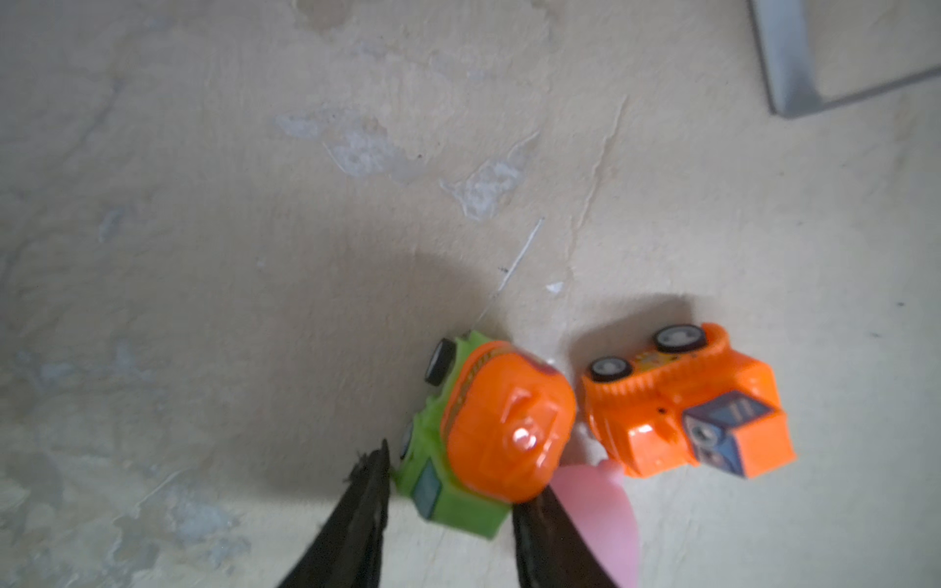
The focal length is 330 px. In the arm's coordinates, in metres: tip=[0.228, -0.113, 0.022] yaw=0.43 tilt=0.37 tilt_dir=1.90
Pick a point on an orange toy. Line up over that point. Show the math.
Orange toy: at (507, 421)
Where the gripper would land: (449, 473)
Offset right in the picture ≈ 0.011 m
Offset up in the picture ≈ 0.027 m
Picture right, in the arm's axes = (cos(yaw), sin(yaw)) = (cos(0.43), sin(0.43)) = (0.909, 0.417)
Picture up, in the arm's axes = (-sin(yaw), cos(yaw)) = (-0.417, 0.909)
Move = offset right * picture right + offset up * picture up = 0.011 * (0.909, 0.417) + 0.027 * (-0.417, 0.909) = (-0.001, 0.029) m
Goal = tip + move = (0.228, -0.113) + (-0.001, 0.029) = (0.227, -0.084) m
Length of the move = sqrt((-0.001)^2 + 0.029^2) = 0.029 m
Already lined up (within 0.02 m)? 0.029 >= 0.02, so no
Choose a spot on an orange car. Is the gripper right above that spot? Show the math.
Orange car: at (684, 405)
Where the gripper would land: (449, 473)
Offset right in the picture ≈ 0.058 m
Offset up in the picture ≈ 0.024 m
Picture right, in the arm's axes = (cos(yaw), sin(yaw)) = (cos(0.43), sin(0.43)) = (0.909, 0.417)
Picture up, in the arm's axes = (-sin(yaw), cos(yaw)) = (-0.417, 0.909)
Move = offset right * picture right + offset up * picture up = 0.058 * (0.909, 0.417) + 0.024 * (-0.417, 0.909) = (0.043, 0.046) m
Goal = tip + move = (0.228, -0.113) + (0.043, 0.046) = (0.271, -0.067) m
Length of the move = sqrt(0.043^2 + 0.046^2) = 0.063 m
Lined up (within 0.02 m)? 0.063 >= 0.02, so no
